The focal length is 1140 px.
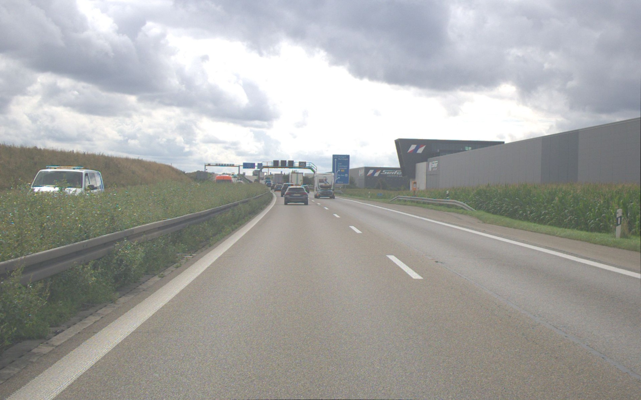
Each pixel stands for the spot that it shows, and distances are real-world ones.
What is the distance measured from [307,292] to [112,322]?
431cm

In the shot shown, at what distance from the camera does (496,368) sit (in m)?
9.70

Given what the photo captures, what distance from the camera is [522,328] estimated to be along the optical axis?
1242 cm

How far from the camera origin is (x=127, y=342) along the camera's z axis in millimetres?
11176

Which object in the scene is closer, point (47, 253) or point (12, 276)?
point (12, 276)

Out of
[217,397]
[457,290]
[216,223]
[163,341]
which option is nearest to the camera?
[217,397]

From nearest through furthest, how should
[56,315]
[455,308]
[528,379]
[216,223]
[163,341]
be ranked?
[528,379]
[163,341]
[56,315]
[455,308]
[216,223]

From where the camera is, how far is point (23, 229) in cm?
1188

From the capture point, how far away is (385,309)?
46.6ft

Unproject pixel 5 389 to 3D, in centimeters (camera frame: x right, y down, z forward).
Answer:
(-236, 145, 861)

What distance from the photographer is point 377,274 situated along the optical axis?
19674mm

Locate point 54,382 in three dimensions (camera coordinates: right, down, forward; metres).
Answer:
(-2.05, 1.44, 8.90)

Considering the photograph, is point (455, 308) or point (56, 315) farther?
point (455, 308)

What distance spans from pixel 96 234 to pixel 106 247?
492 mm

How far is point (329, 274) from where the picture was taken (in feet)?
64.4

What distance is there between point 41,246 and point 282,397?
4516 millimetres

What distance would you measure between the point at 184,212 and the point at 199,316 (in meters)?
13.1

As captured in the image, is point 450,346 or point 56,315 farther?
point 56,315

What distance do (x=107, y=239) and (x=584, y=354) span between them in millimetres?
7371

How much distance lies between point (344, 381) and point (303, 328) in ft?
10.9

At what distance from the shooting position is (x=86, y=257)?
14332 millimetres

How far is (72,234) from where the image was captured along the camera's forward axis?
545 inches

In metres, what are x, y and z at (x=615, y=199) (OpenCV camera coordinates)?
(12.24, 0.13, 47.14)
